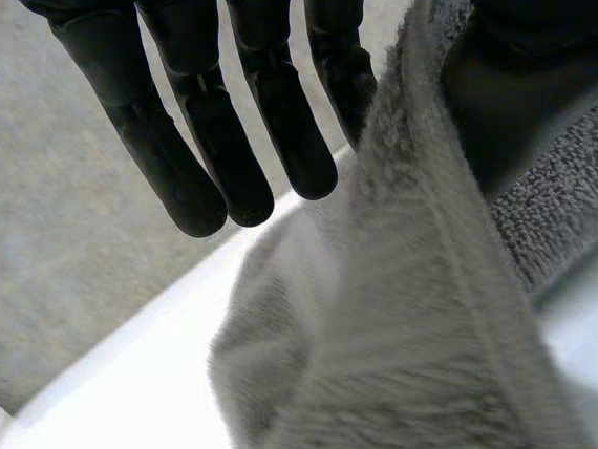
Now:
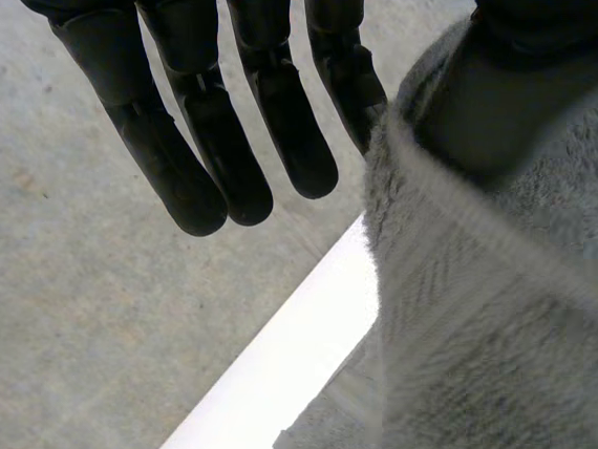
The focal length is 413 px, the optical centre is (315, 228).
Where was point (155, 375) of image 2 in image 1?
[126, 249]
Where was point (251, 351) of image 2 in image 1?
[231, 243]
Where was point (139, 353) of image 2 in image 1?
[110, 223]
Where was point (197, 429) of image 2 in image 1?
[158, 309]
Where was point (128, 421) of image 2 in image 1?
[92, 291]
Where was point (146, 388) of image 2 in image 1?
[114, 261]
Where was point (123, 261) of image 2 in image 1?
[102, 120]
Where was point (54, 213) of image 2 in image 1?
[28, 50]
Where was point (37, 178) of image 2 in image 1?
[10, 5]
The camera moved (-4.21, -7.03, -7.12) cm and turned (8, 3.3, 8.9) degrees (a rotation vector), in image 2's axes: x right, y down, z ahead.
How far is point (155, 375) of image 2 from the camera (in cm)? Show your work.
Match in image 1: (126, 249)
Lens distortion: small
Without the rotation = (126, 249) rotated by (-8, -3.3, -8.9) degrees = (102, 342)
Shift in x = 102 - 155 = -53 px
Pixels from centre = 102 - 315 = -213 px
Depth = (focal length * move right - pixels from centre * move ahead) / shift = (413 * (-4.21) - (-213) * (-7.12)) / (-53) = (-1738.73 - 1516.56) / (-53) = -3255.29 / (-53) = 61.4 cm
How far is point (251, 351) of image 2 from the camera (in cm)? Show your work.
Match in image 1: (231, 243)
Lens distortion: small
Without the rotation = (231, 243) rotated by (-8, -3.3, -8.9) degrees = (212, 317)
Shift in x = 212 - 251 = -39 px
Pixels from centre = 212 - 315 = -103 px
Depth = (focal length * move right - pixels from centre * move ahead) / shift = (413 * (-4.21) - (-103) * (-7.12)) / (-39) = (-1738.73 - 733.36) / (-39) = -2472.09 / (-39) = 63.4 cm
